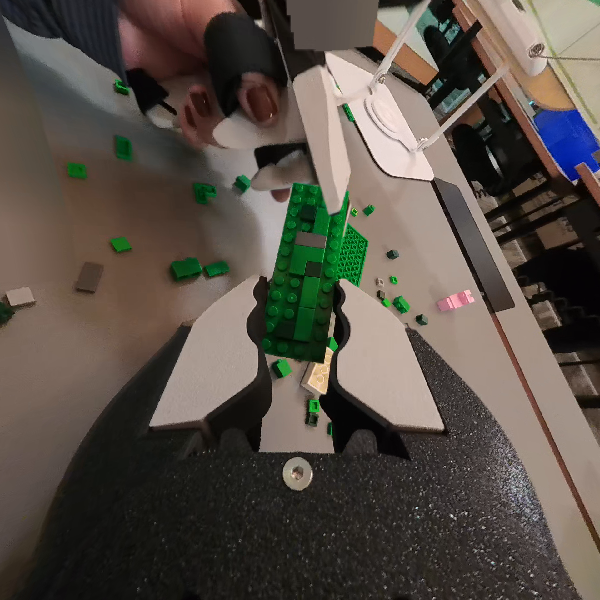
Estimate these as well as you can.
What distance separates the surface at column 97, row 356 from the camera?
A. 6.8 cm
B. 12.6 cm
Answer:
B
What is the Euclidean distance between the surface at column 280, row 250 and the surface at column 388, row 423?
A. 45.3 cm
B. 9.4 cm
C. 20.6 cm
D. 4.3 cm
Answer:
B
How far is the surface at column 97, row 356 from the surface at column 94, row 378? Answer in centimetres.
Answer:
1.1 cm
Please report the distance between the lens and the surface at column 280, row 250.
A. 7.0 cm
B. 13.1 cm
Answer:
B
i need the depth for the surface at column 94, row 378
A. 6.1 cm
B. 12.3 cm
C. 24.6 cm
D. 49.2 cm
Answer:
B
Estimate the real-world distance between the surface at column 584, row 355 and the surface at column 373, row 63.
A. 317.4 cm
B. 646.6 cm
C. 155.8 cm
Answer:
A
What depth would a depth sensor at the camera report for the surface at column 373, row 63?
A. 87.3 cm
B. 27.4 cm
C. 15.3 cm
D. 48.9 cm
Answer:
D
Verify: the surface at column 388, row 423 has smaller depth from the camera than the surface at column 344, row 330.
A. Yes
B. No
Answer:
A
